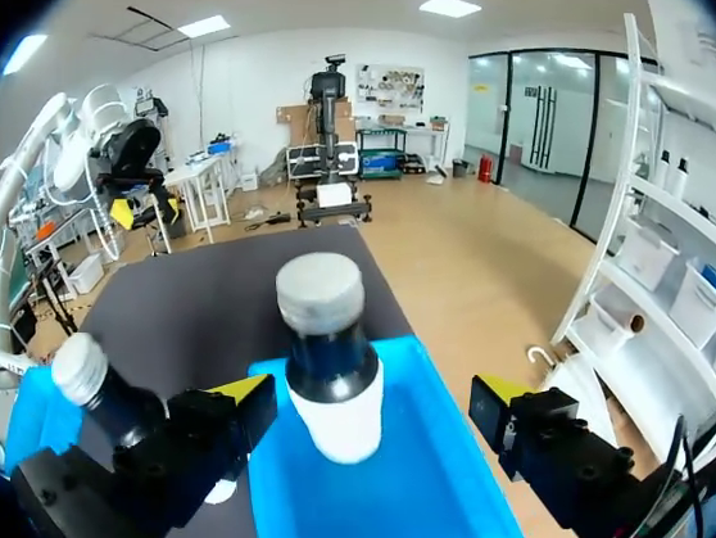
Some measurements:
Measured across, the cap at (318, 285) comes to 0.038m.
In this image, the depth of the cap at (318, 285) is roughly 0.115m.
